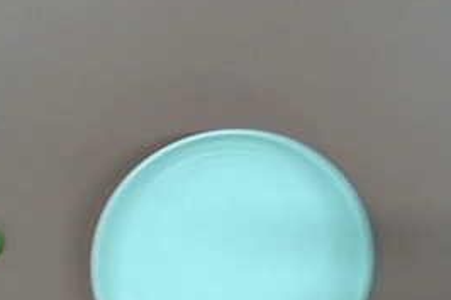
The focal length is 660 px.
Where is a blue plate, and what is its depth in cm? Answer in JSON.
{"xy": [234, 256], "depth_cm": 48.7}
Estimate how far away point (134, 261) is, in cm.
48.2
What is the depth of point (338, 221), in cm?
47.3
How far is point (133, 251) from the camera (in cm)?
48.0
